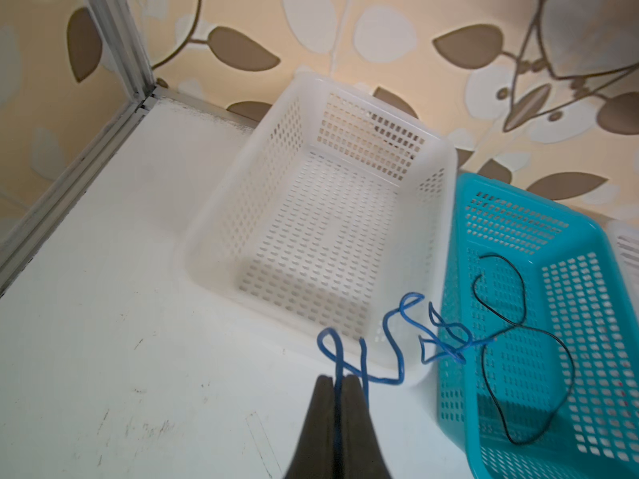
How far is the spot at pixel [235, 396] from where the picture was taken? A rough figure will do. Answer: 12 inches or so.
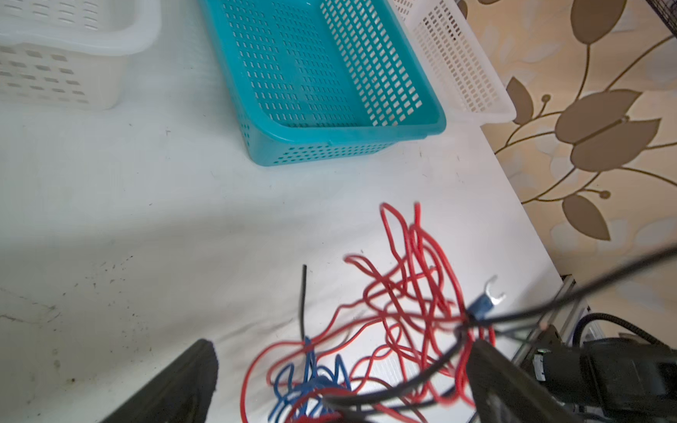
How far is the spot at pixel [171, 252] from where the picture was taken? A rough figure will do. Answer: 9 inches or so.
